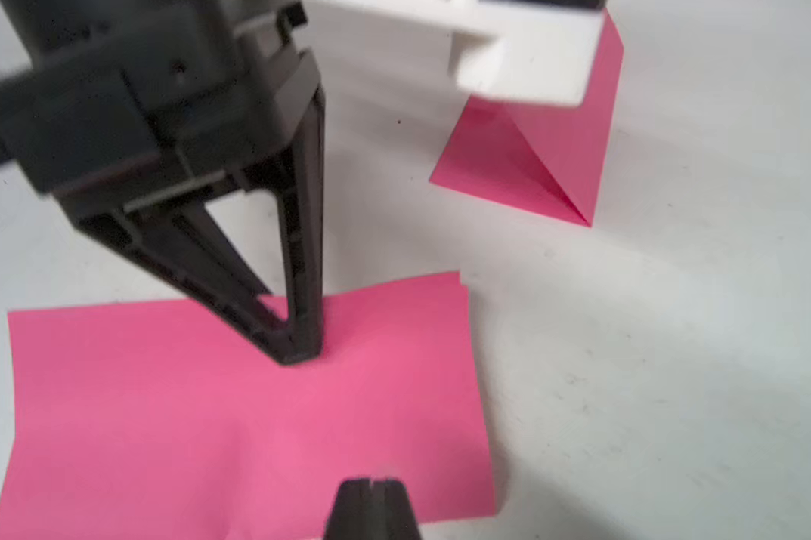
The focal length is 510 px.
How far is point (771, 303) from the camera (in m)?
0.193
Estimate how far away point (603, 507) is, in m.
0.153
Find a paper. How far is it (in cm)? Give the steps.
Location: (181, 444)
Opposite edges: (15, 441), (479, 393)
Apparent size = √((479 − 15)² + (441 − 393)²) = 466 px
Physical size ≈ 14.9 cm
Distance from the camera = focal length × physical size ÷ apparent size = 510 × 14.9 ÷ 466 = 16.3 cm
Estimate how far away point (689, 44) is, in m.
0.314
